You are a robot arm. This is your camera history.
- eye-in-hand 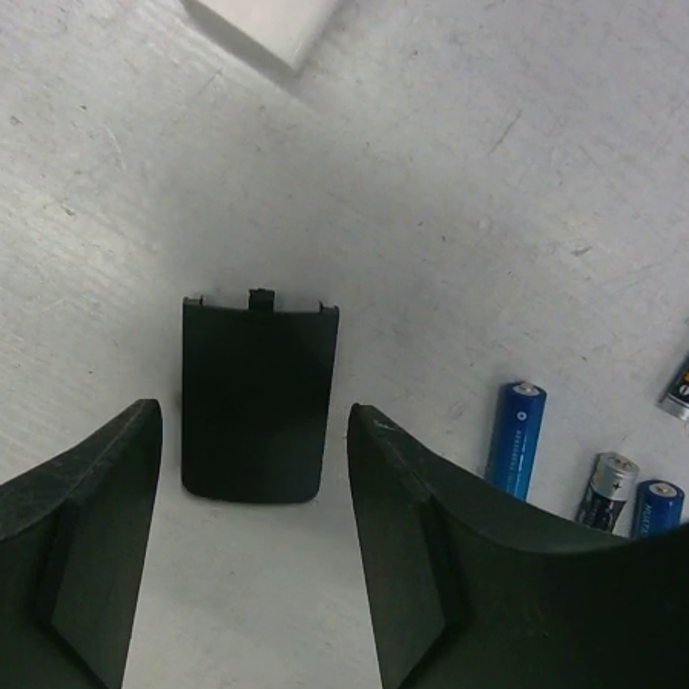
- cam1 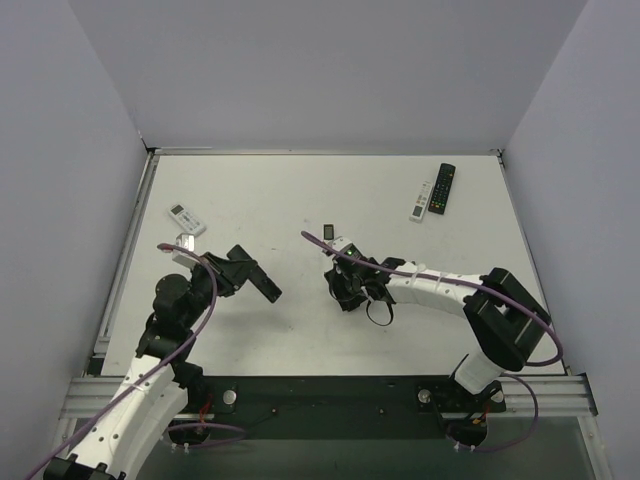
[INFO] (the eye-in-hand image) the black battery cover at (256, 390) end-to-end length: 5.7 centimeters
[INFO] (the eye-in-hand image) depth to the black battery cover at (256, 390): 13.6 centimeters
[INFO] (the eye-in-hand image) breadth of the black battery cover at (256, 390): 3.6 centimeters
